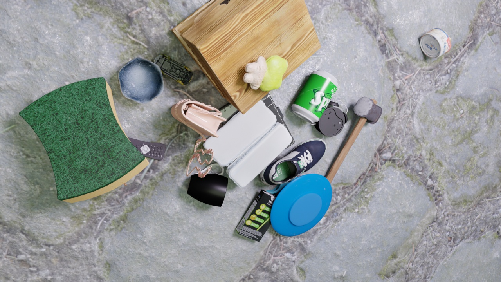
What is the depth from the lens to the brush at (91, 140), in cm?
82.4
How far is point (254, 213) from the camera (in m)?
1.062
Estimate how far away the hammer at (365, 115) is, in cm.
111.5
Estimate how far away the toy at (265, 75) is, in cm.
84.1
